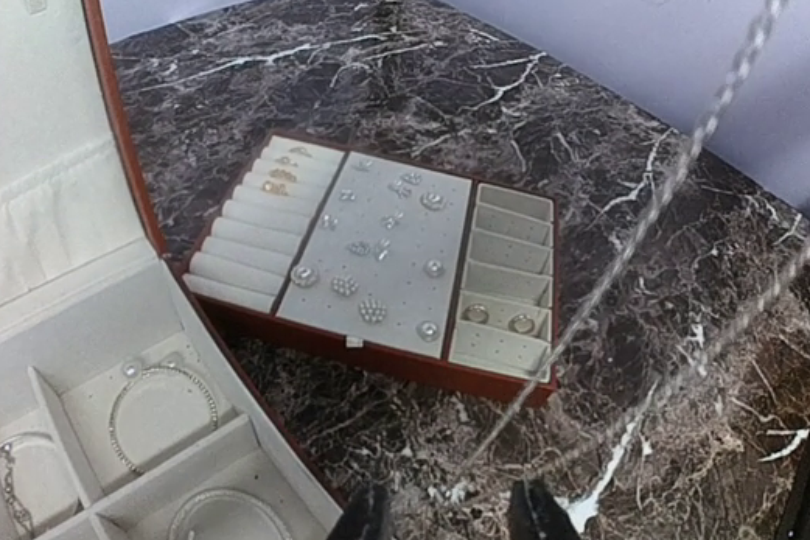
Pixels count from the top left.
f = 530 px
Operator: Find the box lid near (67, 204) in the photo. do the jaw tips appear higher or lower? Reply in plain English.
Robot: The jaw tips are lower in the photo.
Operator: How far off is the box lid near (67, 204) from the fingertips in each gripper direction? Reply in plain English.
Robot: 6.8 inches left, 0.5 inches up and 4.9 inches forward to reach the box lid.
